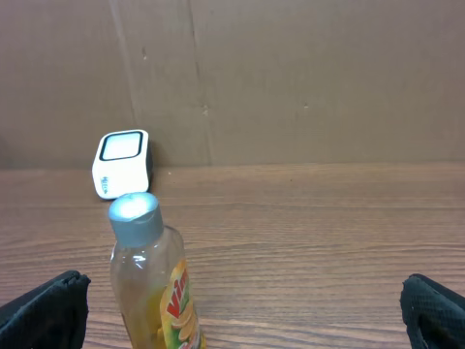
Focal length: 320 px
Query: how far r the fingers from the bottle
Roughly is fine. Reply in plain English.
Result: 13 cm away.
